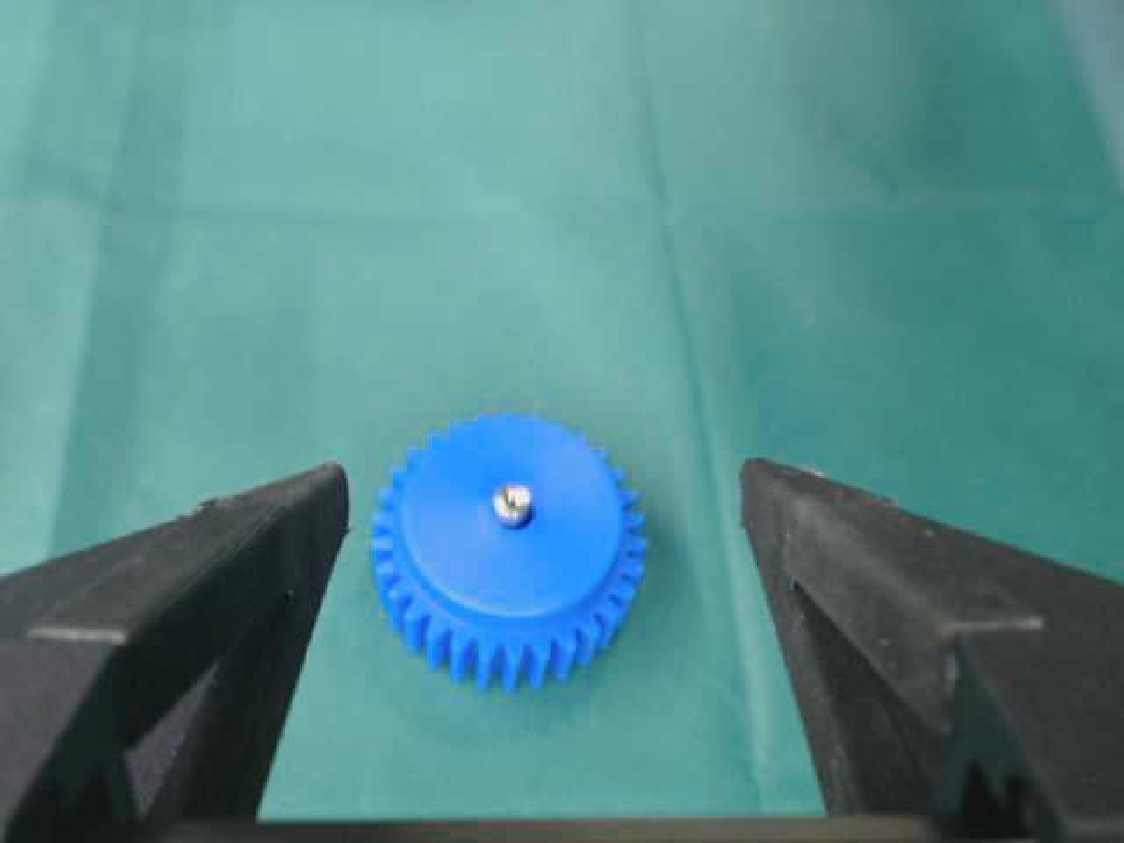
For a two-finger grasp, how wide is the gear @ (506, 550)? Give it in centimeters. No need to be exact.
9
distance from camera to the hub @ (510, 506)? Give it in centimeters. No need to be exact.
37
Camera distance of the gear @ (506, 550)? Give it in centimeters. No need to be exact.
37
